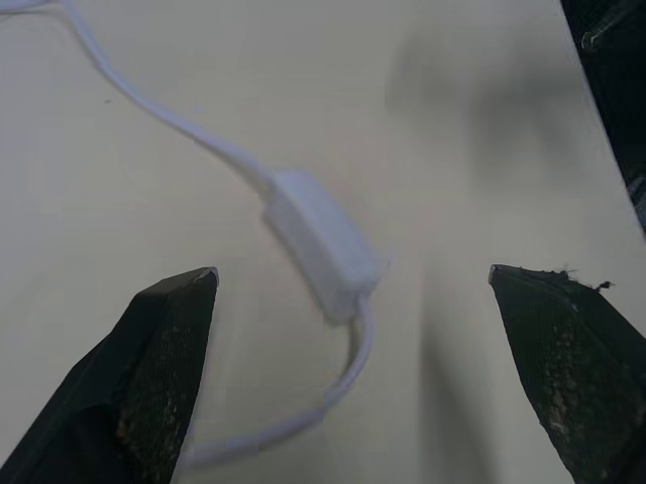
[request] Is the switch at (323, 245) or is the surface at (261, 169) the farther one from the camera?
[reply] the surface at (261, 169)
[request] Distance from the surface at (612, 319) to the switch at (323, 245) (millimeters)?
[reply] around 76 millimeters
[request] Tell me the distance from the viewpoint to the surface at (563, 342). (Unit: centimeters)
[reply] around 7.2 centimeters
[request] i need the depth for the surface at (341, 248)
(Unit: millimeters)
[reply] around 124 millimeters
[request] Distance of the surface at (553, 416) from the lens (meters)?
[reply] around 0.076 meters
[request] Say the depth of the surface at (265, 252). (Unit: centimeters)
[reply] around 12.9 centimeters
